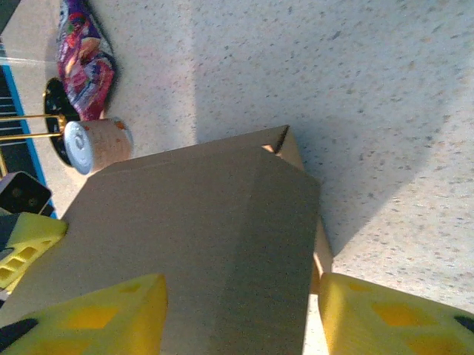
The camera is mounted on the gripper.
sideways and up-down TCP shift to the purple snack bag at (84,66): left: 8.1 inches and up: 1.5 inches
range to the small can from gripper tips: 13.8 inches
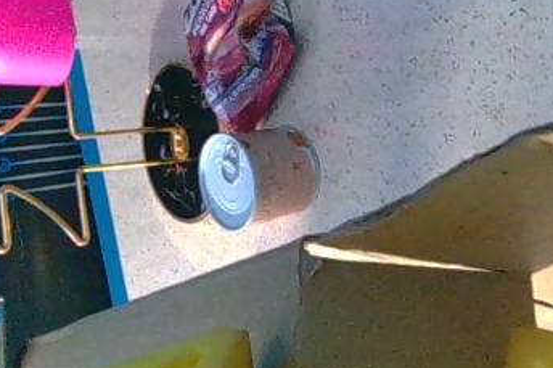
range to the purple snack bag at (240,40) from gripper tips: 16.7 inches
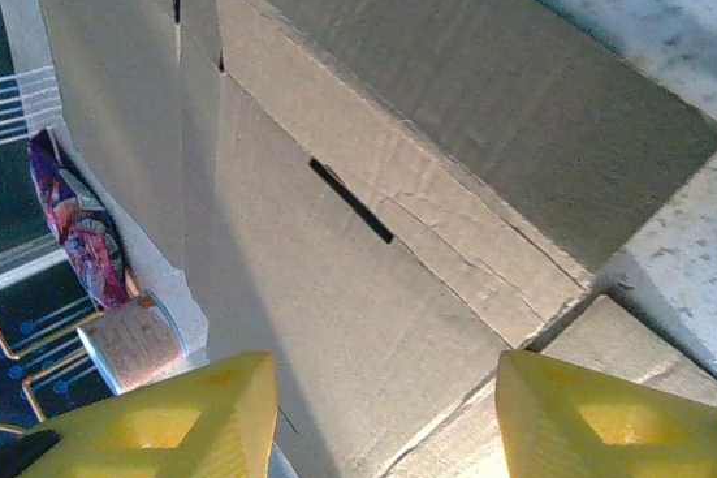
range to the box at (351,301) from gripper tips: 4.4 inches
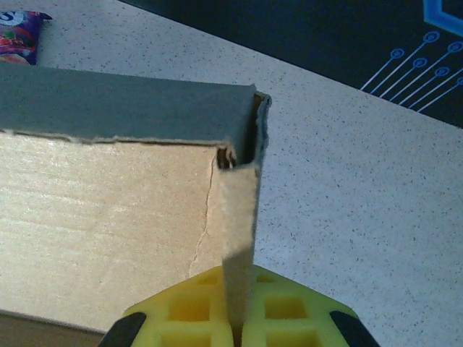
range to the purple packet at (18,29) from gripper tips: 17.3 inches
